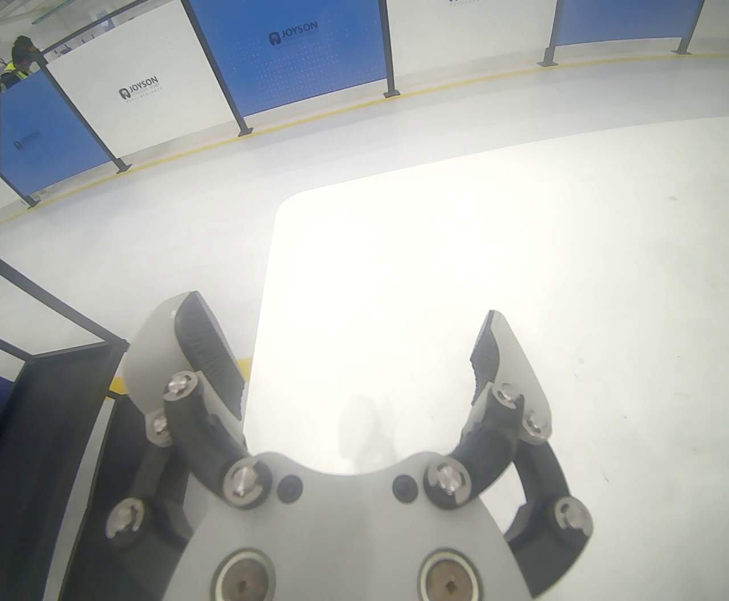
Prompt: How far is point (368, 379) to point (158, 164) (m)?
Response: 3.64

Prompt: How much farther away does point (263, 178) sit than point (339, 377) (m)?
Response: 1.85

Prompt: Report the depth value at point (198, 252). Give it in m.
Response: 1.75

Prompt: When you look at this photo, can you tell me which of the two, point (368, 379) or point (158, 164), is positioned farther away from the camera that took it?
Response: point (158, 164)

